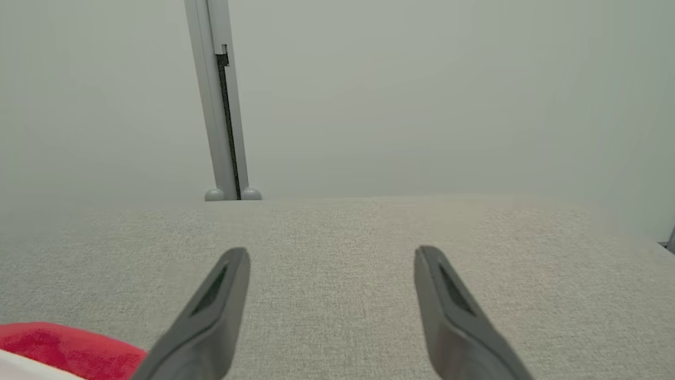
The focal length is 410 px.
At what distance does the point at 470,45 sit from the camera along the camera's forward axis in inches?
29.08

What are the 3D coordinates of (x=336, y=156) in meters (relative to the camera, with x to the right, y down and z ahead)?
(-0.003, -0.064, 0.806)

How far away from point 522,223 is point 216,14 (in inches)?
22.61

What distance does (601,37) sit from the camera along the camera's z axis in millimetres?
747

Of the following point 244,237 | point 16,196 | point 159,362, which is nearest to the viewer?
point 159,362

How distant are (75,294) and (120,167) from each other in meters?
0.557

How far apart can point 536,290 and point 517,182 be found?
586 millimetres

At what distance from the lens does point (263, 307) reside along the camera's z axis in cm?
28.0

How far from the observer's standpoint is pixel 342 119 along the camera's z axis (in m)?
0.777

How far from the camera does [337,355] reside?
0.796ft

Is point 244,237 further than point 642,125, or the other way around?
point 642,125

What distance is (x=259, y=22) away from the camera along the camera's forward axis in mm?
702

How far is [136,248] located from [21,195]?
633 millimetres

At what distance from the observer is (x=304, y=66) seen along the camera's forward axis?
2.413 feet

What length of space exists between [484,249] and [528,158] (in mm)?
541

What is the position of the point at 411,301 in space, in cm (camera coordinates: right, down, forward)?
(5.3, 8.1, 29.2)

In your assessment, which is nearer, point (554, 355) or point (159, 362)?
point (159, 362)

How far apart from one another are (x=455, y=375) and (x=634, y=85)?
914 millimetres

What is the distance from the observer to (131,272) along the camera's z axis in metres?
0.318

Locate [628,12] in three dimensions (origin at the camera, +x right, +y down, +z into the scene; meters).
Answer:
(0.501, -0.305, 0.731)

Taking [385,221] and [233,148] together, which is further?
[233,148]

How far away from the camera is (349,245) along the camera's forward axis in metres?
0.366

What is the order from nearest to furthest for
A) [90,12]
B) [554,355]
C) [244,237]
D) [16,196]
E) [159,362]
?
[159,362] < [554,355] < [244,237] < [90,12] < [16,196]
